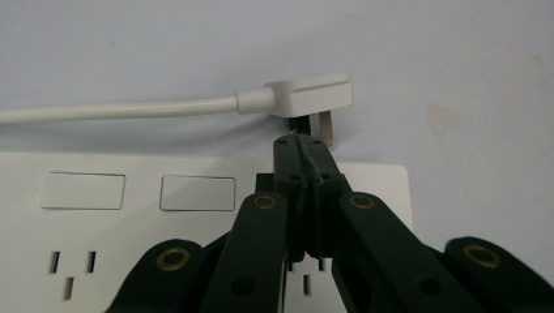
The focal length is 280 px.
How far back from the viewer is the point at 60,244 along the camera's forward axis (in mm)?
105

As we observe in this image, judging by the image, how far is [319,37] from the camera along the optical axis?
0.168 meters

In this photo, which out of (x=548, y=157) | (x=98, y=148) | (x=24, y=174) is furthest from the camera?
(x=548, y=157)

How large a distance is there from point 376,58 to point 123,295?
6.69 inches

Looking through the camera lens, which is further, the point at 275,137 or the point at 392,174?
the point at 275,137

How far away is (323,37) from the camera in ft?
0.553

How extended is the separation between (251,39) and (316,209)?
0.395 feet

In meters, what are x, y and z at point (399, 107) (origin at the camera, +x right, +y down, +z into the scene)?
(0.071, -0.029, 0.164)

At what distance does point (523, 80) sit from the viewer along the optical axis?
0.585 feet

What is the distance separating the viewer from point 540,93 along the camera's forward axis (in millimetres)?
178

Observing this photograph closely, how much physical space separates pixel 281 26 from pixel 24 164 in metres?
0.141

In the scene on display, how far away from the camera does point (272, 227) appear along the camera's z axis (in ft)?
0.210

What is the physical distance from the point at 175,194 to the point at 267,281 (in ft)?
0.243

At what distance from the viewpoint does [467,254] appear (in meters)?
0.058

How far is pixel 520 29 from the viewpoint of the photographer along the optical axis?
18.7 centimetres

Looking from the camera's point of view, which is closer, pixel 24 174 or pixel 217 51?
pixel 24 174

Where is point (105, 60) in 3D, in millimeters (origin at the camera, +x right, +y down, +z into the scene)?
(-91, -51, 150)

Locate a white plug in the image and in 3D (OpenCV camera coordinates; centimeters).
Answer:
(314,95), at (1.6, -2.6, 12.2)
